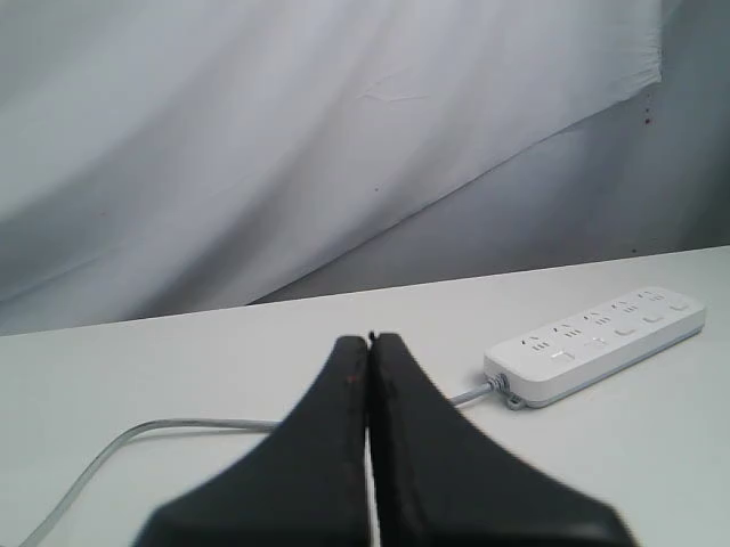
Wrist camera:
is the camera less than 20 inches away from the spot at pixel [261, 90]
Write 1 for yes and 0 for no.

0

Estimate the distance that separates the spot at pixel [63, 350] and the spot at pixel [656, 150]. Report lengths in inches. Number only.

43.1

what's the real distance the spot at pixel [291, 88] to the spot at pixel [137, 309]
Report lengths in inches. Number only.

18.4

From the camera, how far is the spot at pixel [291, 88]? Report lengths in inches. Number only.

37.1

how far past the spot at pixel [167, 367] is the spot at pixel [137, 309], depth-wise
Report lengths in inches. Number only.

15.4

22 inches: is the spot at pixel [656, 150] farther than that from the camera? Write 1 for yes and 0 for no.

1

is the camera less than 89 inches away from the spot at pixel [267, 234]
Write 1 for yes and 0 for no.

1

